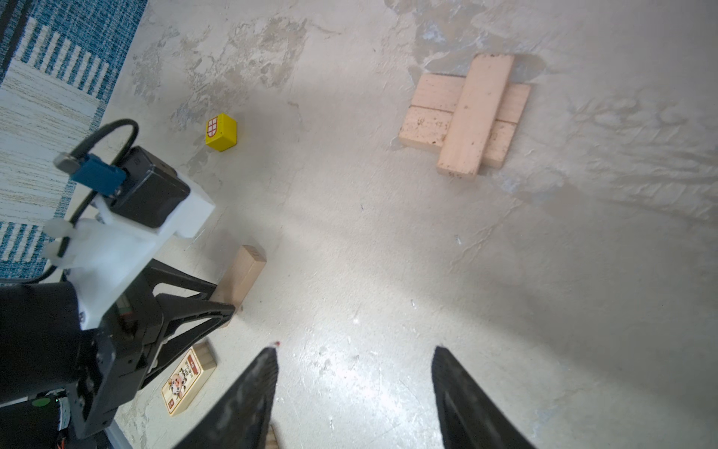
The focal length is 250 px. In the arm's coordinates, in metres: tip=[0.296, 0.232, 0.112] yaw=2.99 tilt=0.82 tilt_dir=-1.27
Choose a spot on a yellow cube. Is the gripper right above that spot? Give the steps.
Yellow cube: at (220, 137)
Going straight down, the gripper lands at: (409, 328)
Offset right in the image ≈ -0.193 m
Offset up in the image ≈ 0.176 m
Image right, in the arm's axes = (cos(yaw), sin(yaw)) = (cos(2.99), sin(2.99)) = (-0.989, 0.151)
Image up, in the arm's axes = (-sin(yaw), cos(yaw)) = (-0.151, -0.989)
Move = offset right × image right + offset up × image up = -0.193 × (-0.989, 0.151) + 0.176 × (-0.151, -0.989) = (0.164, -0.203) m
New position = tip + move = (0.296, 0.232) + (0.164, -0.203) = (0.460, 0.029) m
Length of the move = √(0.164² + (-0.203)²) = 0.261 m
Lined up (within 0.02 m)? 0.261 ≥ 0.02, so no
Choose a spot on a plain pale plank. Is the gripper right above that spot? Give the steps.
Plain pale plank: at (490, 70)
Going straight down, the gripper lands at: (409, 328)
Offset right in the image ≈ 0.067 m
Offset up in the image ≈ 0.151 m
Image right, in the arm's axes = (cos(yaw), sin(yaw)) = (cos(2.99), sin(2.99)) = (-0.989, 0.151)
Image up, in the arm's axes = (-sin(yaw), cos(yaw)) = (-0.151, -0.989)
Move = offset right × image right + offset up × image up = 0.067 × (-0.989, 0.151) + 0.151 × (-0.151, -0.989) = (-0.089, -0.139) m
New position = tip + move = (0.296, 0.232) + (-0.089, -0.139) = (0.207, 0.093) m
Length of the move = √((-0.089)² + (-0.139)²) = 0.165 m
Lined up (within 0.02 m)? 0.165 ≥ 0.02, so no
